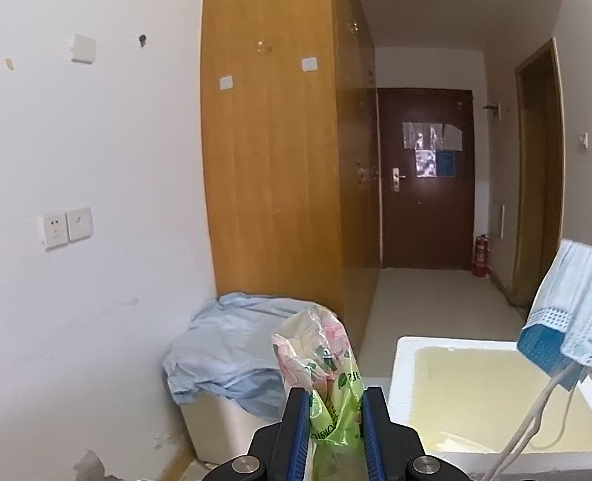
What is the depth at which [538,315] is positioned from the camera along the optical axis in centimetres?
11.9

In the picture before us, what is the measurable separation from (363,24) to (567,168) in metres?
1.91

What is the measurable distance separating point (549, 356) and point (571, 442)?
162 mm

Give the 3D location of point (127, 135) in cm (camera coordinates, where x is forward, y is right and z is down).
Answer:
(103.4, -55.8, -36.7)

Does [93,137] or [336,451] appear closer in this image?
[336,451]

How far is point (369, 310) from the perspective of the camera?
2.52m

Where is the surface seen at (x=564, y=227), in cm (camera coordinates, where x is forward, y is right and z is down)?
(164.2, 157.3, -15.9)

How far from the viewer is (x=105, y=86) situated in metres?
0.91

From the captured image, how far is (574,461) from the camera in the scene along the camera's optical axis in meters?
0.12

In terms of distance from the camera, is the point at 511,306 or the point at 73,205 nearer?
the point at 73,205

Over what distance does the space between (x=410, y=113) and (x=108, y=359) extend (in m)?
3.59

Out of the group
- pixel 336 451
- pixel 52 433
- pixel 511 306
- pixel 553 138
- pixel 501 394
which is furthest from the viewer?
pixel 511 306

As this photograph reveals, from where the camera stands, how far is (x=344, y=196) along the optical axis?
1.46 m

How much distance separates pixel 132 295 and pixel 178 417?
53.6cm

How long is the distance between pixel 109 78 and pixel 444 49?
359.3 centimetres

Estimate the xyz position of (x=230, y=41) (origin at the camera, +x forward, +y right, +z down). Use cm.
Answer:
(135.4, -30.5, -88.8)

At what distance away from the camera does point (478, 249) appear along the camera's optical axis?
11.074ft

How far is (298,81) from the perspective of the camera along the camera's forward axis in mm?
1315

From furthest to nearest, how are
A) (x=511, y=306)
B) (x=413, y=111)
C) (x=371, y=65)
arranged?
(x=413, y=111) → (x=371, y=65) → (x=511, y=306)

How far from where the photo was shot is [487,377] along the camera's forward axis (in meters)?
0.28

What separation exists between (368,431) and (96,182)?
1.06 m

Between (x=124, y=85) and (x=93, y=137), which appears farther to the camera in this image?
(x=124, y=85)

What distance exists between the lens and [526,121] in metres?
2.21
